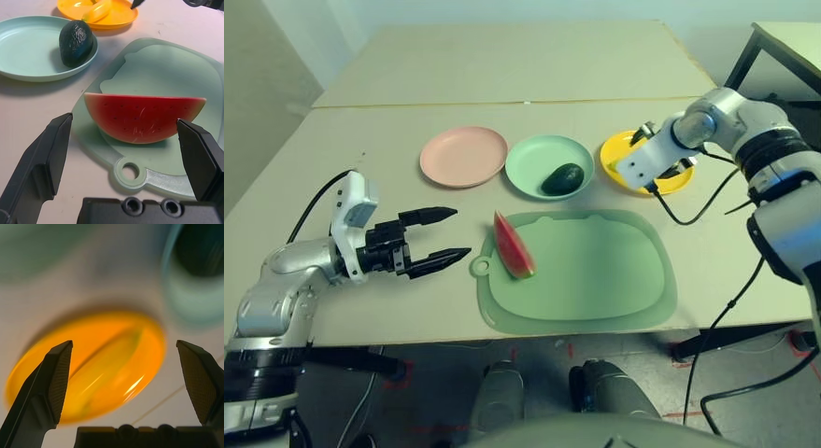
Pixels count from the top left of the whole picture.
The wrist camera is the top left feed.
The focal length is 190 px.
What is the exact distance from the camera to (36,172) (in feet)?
0.256

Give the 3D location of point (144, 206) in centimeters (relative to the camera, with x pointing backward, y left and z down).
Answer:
(-5.8, -1.0, 3.0)

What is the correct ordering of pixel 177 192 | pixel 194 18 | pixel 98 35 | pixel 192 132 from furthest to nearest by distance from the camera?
pixel 194 18, pixel 98 35, pixel 177 192, pixel 192 132

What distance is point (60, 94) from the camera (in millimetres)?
279

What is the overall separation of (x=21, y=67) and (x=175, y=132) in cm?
26.0

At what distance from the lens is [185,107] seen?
0.658 feet

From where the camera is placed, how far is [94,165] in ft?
0.693

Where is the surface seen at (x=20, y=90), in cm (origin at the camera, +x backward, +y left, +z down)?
(-27.4, 13.8, -3.2)

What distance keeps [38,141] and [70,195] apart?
12.1 cm

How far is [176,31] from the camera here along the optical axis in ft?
1.579

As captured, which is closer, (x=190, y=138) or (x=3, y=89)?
(x=190, y=138)

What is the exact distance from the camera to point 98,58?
0.354 m

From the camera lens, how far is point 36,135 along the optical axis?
0.228 m

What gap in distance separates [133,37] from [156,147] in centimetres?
29.6

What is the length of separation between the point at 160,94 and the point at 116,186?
171 mm

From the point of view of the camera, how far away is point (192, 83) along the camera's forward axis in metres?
0.337

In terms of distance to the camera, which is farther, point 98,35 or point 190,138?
point 98,35

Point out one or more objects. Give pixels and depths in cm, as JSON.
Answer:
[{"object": "watermelon wedge", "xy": [144, 117], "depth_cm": 20.1}]
